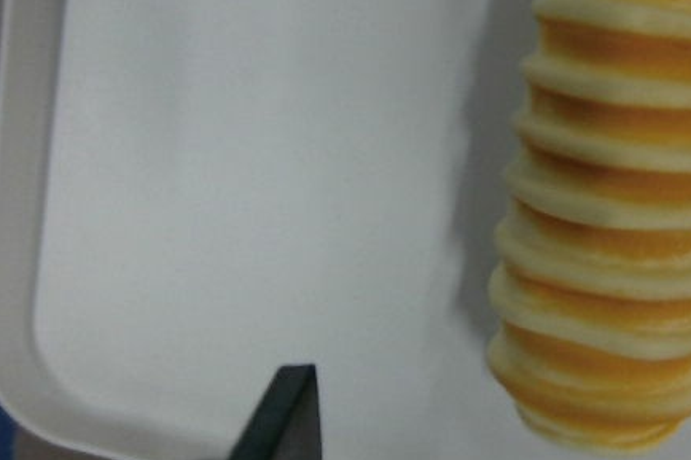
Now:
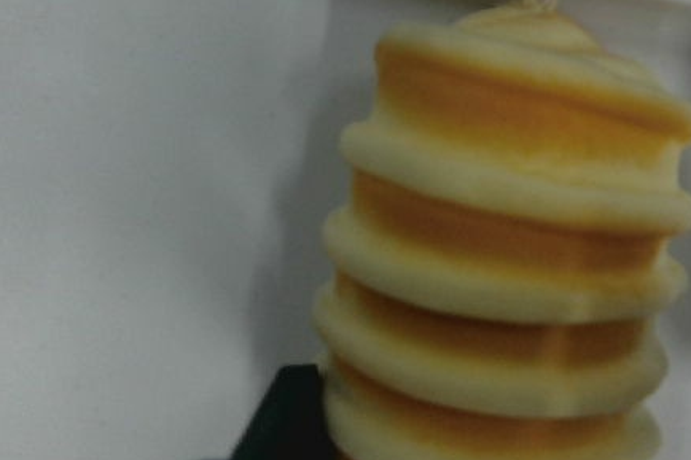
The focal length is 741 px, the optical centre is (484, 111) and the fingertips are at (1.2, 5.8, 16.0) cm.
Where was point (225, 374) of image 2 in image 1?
[430, 189]
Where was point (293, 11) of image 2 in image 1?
out of view
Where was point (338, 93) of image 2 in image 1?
out of view
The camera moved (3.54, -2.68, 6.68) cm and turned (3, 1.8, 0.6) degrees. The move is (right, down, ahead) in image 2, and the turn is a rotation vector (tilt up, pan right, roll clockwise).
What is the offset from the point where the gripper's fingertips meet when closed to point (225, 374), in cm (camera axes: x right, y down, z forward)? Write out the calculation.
In image 1: (430, 189)
Lens distortion: small
Corrected for the turn = (430, 189) rotated by (-3, -1.8, -0.6) degrees = (407, 229)
Disparity in x = 407 − 225 = 182 px
Pixels from centre = 407 − 484 = -77 px
Depth = (focal length × move right − pixels from centre × move ahead) / disparity = (741 × 3.54 − (-77) × 6.68) / 182 = (2623.14 − (-514.36)) / 182 = 3137.5 / 182 = 17.2 cm
Right of the camera = (x − centre x) × depth / focal length = (225 − 484) × 17.2 / 741 = -6.0 cm
Down from the camera = (y − centre y) × depth / focal length = (374 − 111) × 17.2 / 741 = 6.1 cm
From the fingertips = (right, down, depth) − fingertips = (-6.0, 6.1, 17.2) − (1.2, 5.8, 16.0) = (-7.2, 0.3, 1.2) cm
Between the fingers? no
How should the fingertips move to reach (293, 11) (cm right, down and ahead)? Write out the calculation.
In image 1: out of view, so can't triangulate
Estimated depth ≈ 15.2 cm
Right of the camera = (x − centre x) × depth / focal length = (293 − 484) × 15.2 / 741 = -3.9 cm
Down from the camera = (y − centre y) × depth / focal length = (11 − 111) × 15.2 / 741 = -2.1 cm
From the fingertips = (right, down, depth) − fingertips = (-3.9, -2.1, 15.2) − (1.2, 5.8, 16.0) = (-5.1, -7.9, -0.8) cm
Between the fingers? no
